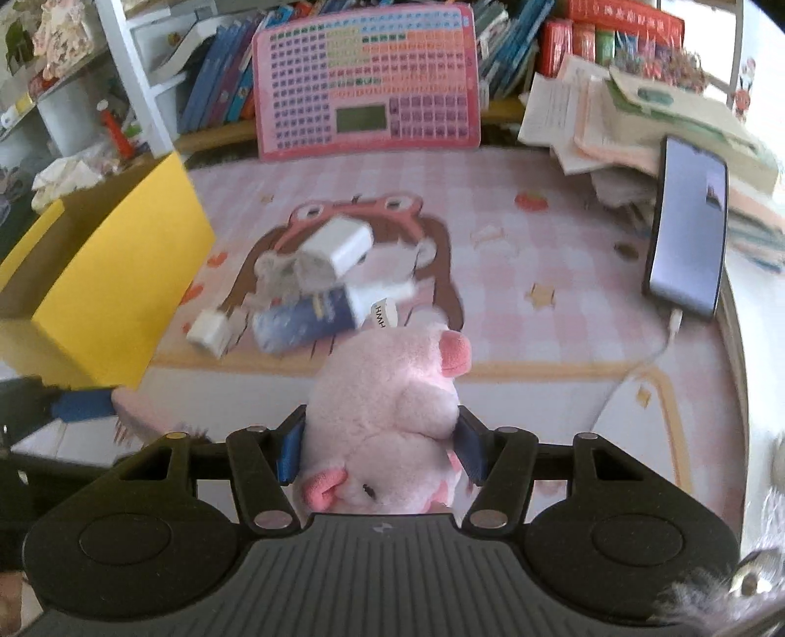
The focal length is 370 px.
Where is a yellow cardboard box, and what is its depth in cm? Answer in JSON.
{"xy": [93, 284], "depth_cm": 21.3}
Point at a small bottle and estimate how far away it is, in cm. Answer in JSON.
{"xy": [336, 310], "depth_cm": 24.5}
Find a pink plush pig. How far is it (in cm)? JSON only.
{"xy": [382, 405], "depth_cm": 11.7}
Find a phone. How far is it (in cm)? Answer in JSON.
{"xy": [685, 257], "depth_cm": 21.8}
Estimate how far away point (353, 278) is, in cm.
30.9
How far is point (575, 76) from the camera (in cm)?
37.8
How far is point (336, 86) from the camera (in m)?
0.423
